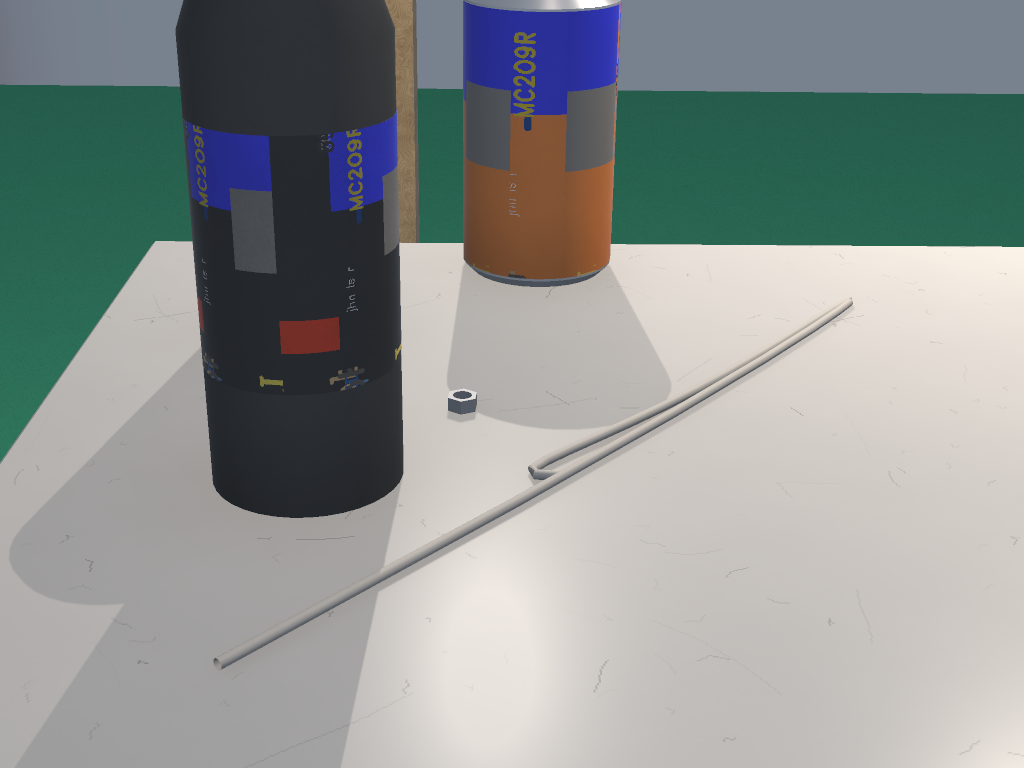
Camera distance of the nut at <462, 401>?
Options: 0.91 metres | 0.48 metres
0.48 metres
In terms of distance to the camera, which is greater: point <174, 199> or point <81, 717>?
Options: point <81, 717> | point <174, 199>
point <174, 199>
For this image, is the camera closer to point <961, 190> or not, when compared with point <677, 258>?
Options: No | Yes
No
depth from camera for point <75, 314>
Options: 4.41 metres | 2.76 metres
2.76 metres
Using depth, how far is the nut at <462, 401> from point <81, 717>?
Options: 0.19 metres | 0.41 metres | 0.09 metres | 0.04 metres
0.19 metres
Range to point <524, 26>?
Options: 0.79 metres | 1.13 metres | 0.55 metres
0.55 metres
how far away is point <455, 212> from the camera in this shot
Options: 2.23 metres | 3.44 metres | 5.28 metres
3.44 metres
